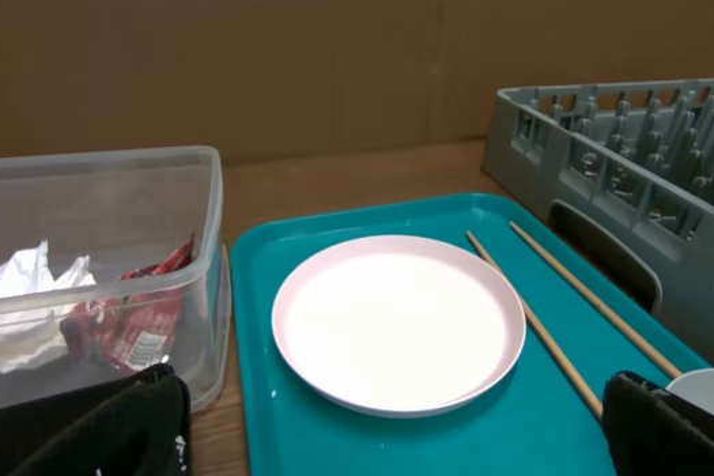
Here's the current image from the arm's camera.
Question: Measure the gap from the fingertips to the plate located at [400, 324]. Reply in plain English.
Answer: Straight-line range from the fingertips to the plate located at [400, 324]: 24.7 centimetres.

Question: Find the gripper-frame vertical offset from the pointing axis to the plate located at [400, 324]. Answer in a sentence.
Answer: In the gripper frame, the vertical correction needed to align with the plate located at [400, 324] is 14.1 centimetres down.

